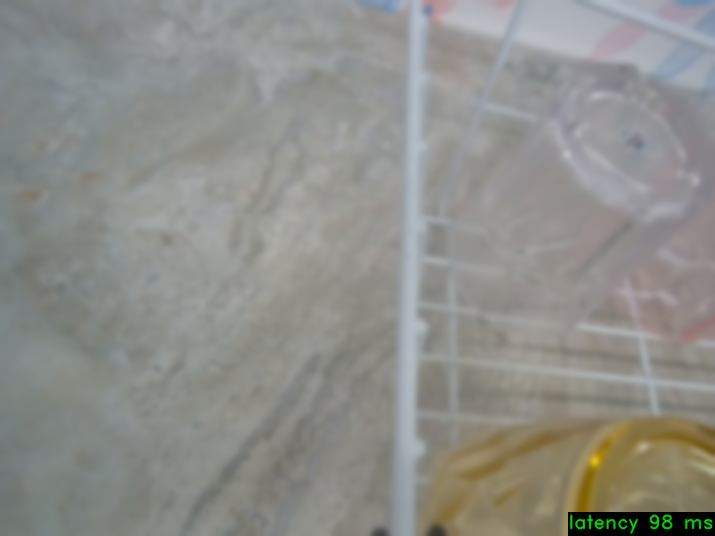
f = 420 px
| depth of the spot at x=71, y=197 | 227 millimetres |
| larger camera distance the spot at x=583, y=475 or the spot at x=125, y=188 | the spot at x=125, y=188 |
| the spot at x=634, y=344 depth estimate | 235 millimetres |
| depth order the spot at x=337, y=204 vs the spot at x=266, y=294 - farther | the spot at x=337, y=204 |
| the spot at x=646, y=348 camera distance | 235 millimetres |
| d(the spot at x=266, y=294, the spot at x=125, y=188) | 90 millimetres |
